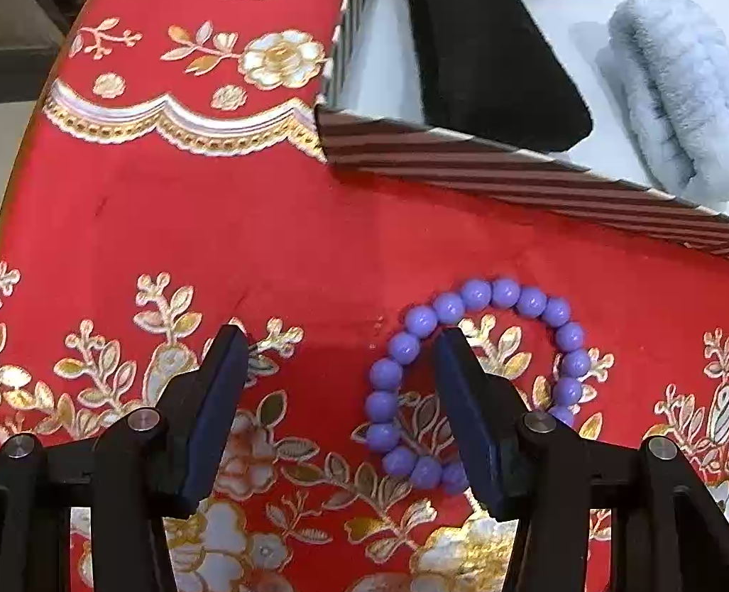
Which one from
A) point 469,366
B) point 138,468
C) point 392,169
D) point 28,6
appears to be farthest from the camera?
point 28,6

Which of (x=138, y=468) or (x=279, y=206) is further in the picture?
(x=279, y=206)

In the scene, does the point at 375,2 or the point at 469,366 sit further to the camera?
the point at 375,2

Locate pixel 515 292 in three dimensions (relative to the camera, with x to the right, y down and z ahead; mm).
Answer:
(45, 0, 125)

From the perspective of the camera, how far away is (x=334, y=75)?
0.105 m

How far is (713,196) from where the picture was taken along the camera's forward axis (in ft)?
0.365

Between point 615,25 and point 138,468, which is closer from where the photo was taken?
point 138,468

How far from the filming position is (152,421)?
0.077 m

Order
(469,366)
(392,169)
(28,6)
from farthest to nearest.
(28,6), (392,169), (469,366)

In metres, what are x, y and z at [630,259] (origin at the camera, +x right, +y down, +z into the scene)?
(0.095, -0.010, 0.135)

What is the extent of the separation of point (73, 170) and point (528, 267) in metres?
0.161

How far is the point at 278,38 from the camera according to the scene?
14.2 cm

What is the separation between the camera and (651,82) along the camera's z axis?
0.394ft

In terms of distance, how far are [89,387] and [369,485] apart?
9.6 cm

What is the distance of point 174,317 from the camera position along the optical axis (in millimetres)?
129

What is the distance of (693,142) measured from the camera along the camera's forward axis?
0.366ft

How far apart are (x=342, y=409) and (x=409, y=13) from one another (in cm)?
14.2

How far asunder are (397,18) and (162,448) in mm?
159

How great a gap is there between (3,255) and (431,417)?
0.516ft

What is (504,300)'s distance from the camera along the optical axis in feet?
0.413

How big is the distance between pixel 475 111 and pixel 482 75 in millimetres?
11

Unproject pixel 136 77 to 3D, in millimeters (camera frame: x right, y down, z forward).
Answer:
(-87, -81, 135)

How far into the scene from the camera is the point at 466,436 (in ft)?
0.299
